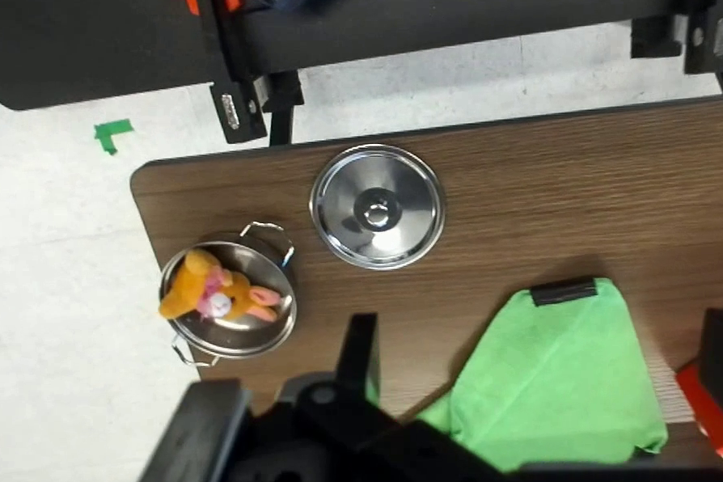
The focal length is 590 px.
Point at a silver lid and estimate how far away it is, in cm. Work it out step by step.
Position in the image: (375, 199)
Edge pixels: (331, 160), (425, 253)
Size in pixels = sqrt((425 - 331)^2 + (253 - 160)^2) = 132 px
Actual size ≈ 9.3 cm
Depth = focal length * actual size / size in pixels = 590 * 9.3 / 132 = 41.6 cm
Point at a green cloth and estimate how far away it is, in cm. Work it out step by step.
Position in the image: (548, 401)
Edge pixels: (443, 396), (645, 364)
Size in pixels = sqrt((645 - 443)^2 + (396 - 364)^2) = 205 px
Actual size ≈ 16.7 cm
Depth = focal length * actual size / size in pixels = 590 * 16.7 / 205 = 48.1 cm
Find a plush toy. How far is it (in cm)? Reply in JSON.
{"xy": [213, 292], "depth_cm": 40.7}
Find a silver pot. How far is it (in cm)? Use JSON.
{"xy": [243, 338], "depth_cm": 45.6}
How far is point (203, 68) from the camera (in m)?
0.348
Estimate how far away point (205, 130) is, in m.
1.099
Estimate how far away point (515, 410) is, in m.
0.498
